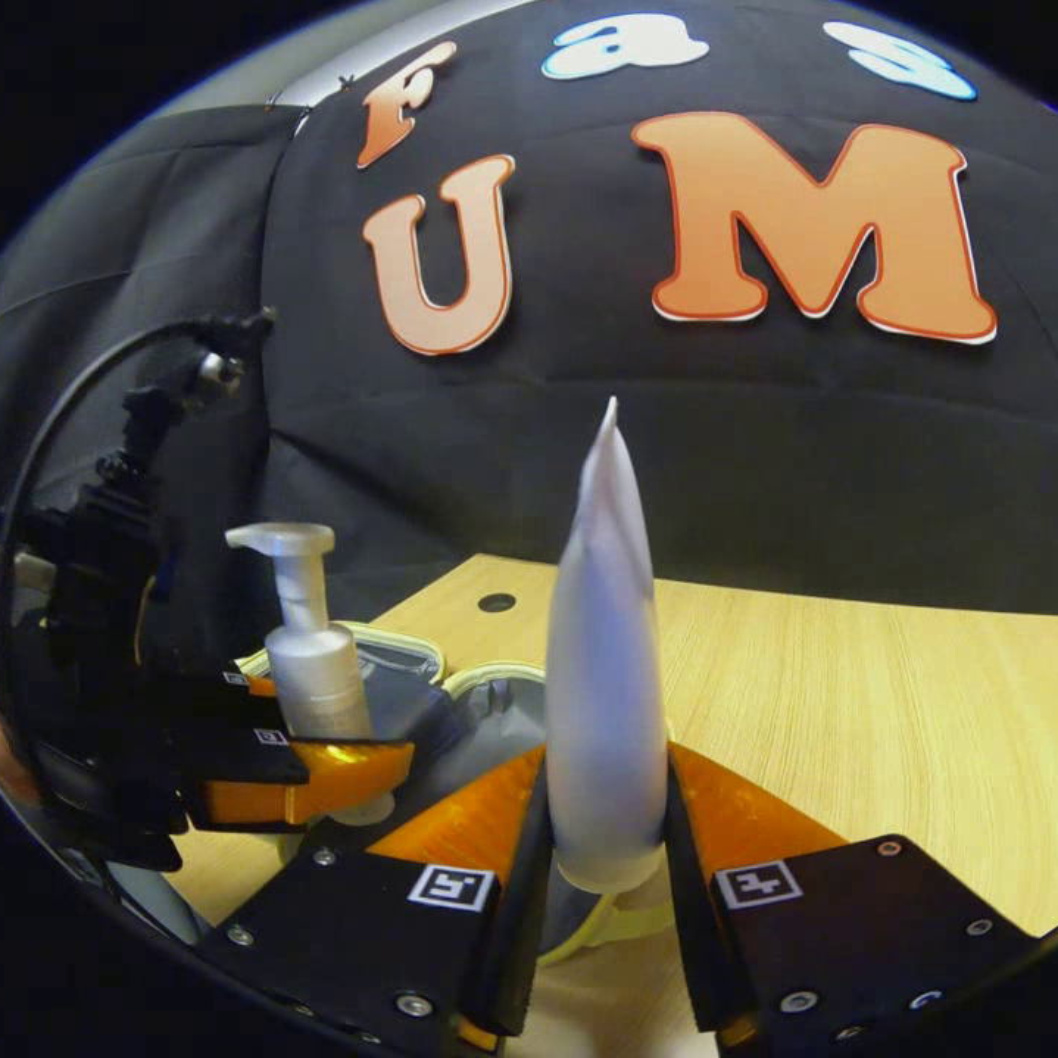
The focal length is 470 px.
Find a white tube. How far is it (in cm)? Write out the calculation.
Position in the image: (602, 621)
Edge pixels: (548, 645), (655, 645)
Span in the image = 655 - 548 = 107 px
True span ≈ 2.4 cm
Distance from the camera = focal length × true span / span in the image = 470 × 2.4 / 107 = 10.5 cm
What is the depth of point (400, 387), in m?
0.646
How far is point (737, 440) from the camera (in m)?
0.504
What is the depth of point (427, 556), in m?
0.833
